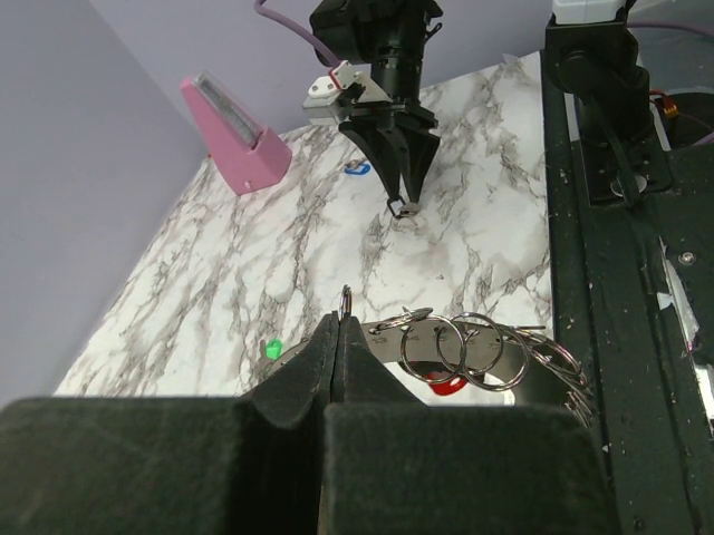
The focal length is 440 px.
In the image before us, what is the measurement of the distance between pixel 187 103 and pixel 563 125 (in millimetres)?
548

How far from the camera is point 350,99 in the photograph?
412 mm

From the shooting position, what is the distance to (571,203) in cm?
45.0

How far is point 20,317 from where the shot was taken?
64.3 centimetres

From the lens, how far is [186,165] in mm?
963

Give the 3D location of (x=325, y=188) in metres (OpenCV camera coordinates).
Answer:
(-0.054, -0.129, 0.674)

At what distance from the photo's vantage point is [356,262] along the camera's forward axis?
0.54 m

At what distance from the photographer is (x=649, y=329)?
0.34m

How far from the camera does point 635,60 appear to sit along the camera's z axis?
0.40 m

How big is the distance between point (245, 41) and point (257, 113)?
0.483ft

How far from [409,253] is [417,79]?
0.19 meters

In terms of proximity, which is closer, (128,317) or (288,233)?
(288,233)

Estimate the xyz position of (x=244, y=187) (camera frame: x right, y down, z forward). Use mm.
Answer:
(-205, -151, 777)

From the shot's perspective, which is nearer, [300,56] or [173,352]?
[173,352]

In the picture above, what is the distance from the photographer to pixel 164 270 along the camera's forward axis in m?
0.74

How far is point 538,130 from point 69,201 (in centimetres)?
73.4
